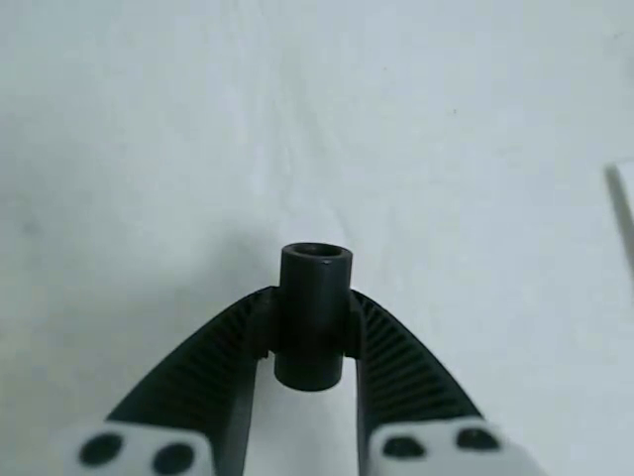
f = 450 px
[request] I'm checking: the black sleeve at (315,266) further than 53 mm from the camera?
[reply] Yes.
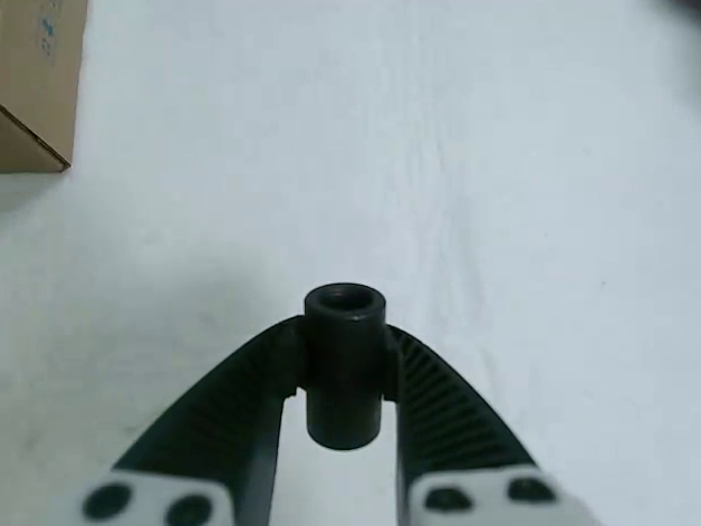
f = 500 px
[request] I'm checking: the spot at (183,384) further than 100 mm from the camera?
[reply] Yes.
